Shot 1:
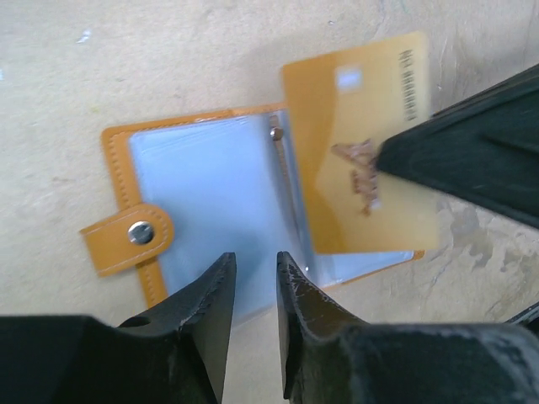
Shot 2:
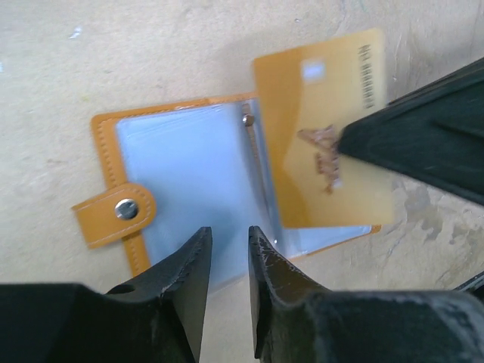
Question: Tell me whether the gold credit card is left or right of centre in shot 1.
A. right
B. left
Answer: A

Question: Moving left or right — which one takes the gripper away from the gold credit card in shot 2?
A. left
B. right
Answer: A

